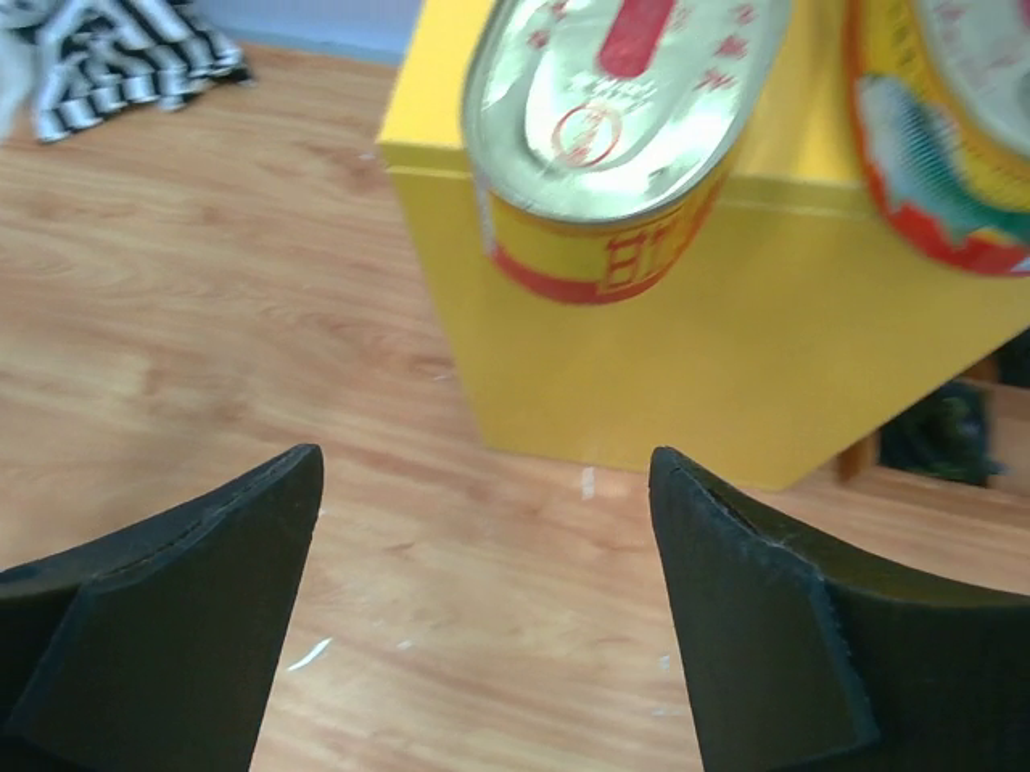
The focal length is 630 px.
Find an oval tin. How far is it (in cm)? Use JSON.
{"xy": [605, 111], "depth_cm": 14.8}
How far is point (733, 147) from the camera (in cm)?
14.7
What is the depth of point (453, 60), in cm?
21.5
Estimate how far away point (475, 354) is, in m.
0.345
